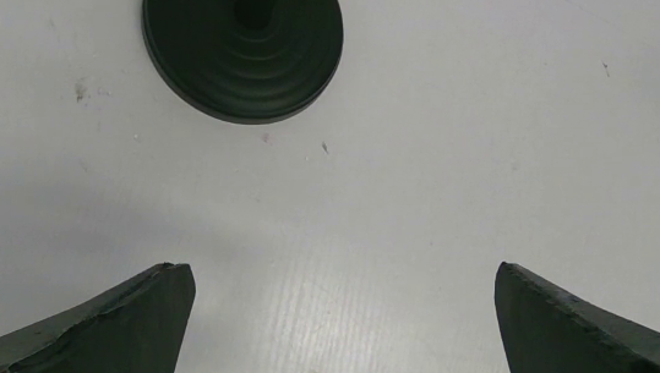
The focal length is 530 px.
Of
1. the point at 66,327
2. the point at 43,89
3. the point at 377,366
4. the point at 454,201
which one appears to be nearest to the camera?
the point at 66,327

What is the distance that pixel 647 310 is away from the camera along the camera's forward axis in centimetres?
37.1

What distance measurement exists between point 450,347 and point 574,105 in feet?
0.645

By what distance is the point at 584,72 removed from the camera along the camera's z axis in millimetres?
386

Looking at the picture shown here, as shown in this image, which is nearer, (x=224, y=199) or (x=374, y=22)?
(x=224, y=199)

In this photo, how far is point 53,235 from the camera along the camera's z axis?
26.1cm

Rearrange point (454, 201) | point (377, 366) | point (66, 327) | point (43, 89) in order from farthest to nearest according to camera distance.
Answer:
1. point (454, 201)
2. point (377, 366)
3. point (43, 89)
4. point (66, 327)

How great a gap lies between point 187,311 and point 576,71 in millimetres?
342

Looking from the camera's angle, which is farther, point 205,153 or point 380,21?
point 380,21

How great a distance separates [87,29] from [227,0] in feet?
0.242

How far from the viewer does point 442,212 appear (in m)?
0.331

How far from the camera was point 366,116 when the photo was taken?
32.5 cm

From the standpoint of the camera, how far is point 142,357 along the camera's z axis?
11.6 cm

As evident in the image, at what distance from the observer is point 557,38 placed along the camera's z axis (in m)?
0.383

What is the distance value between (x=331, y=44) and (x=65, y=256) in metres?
0.182

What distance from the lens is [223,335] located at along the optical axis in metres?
0.279

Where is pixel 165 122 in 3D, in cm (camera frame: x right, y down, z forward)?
(-8.7, -3.4, 28.7)

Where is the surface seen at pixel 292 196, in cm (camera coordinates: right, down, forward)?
(-2.1, 0.6, 30.2)

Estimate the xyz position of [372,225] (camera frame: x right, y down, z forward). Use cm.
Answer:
(2.6, 2.3, 31.5)

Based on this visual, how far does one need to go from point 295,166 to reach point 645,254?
0.880ft

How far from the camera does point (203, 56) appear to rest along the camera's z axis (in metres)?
0.285

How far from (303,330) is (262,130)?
0.375 feet
